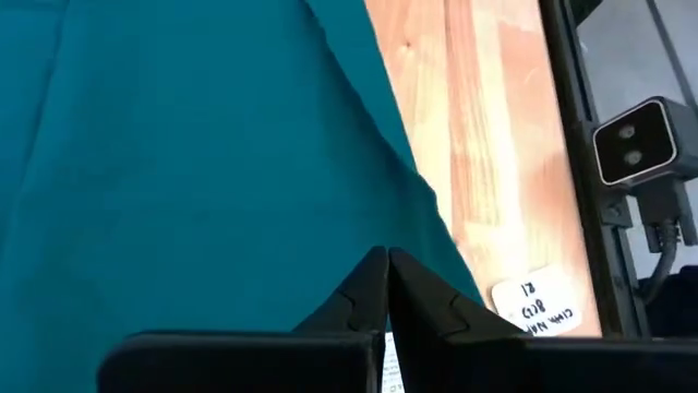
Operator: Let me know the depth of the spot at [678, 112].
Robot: 8.1 inches
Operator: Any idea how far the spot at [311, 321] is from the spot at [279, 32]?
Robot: 8.4 inches
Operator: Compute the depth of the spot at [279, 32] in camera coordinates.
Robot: 9.0 inches
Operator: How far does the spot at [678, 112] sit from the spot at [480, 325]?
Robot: 9.3 inches
